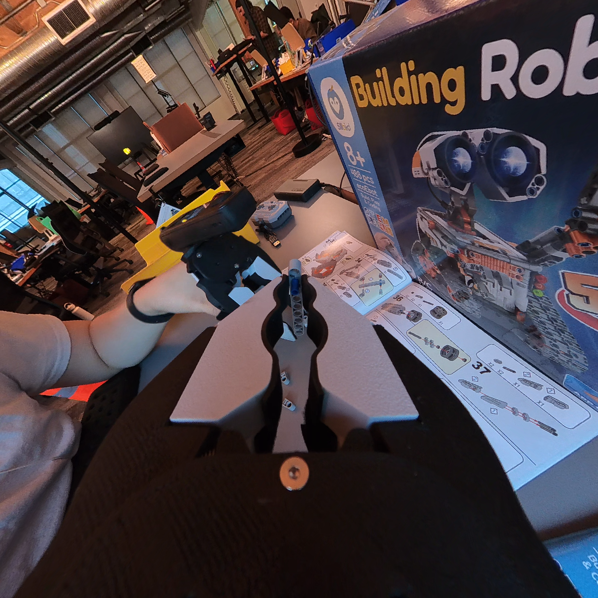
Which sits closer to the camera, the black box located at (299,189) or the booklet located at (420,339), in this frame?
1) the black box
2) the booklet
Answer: 2)
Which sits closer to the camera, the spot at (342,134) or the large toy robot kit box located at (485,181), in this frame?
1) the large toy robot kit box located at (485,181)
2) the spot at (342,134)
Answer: 1)
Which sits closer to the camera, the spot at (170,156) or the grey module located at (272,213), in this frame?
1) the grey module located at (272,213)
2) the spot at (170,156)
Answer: 1)
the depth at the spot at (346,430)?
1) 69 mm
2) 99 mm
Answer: 1)
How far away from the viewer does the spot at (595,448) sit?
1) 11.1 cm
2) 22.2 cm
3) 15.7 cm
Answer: 3)
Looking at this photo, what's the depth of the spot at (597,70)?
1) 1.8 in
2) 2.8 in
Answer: 2)
